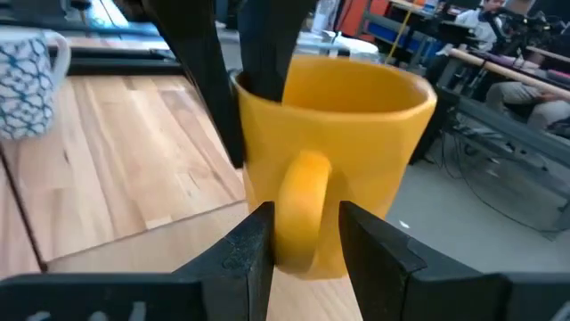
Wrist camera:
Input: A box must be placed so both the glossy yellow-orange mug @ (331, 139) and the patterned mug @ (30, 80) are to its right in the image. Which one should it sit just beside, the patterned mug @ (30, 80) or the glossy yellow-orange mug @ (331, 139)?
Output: the patterned mug
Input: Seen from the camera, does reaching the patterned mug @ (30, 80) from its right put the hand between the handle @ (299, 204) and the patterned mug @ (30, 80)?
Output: yes
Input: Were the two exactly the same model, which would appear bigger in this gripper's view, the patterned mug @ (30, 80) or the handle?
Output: the handle
